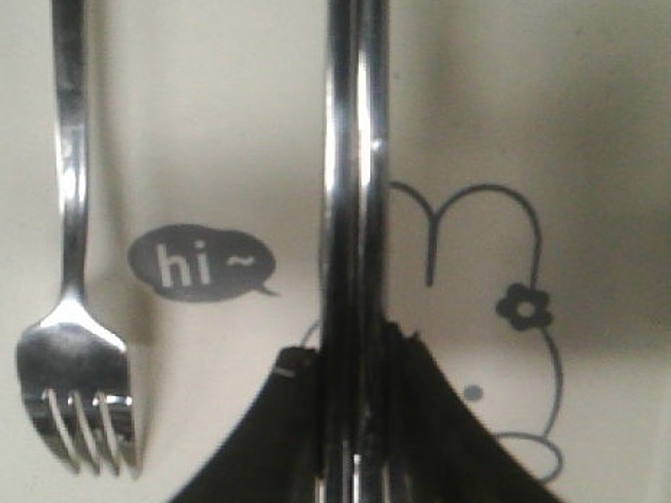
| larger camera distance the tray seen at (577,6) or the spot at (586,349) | the spot at (586,349) |
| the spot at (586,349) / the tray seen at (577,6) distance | 7.3 centimeters |
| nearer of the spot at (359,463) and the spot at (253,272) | the spot at (359,463) |
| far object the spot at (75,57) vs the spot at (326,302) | the spot at (75,57) |
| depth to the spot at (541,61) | 14.0 centimeters |
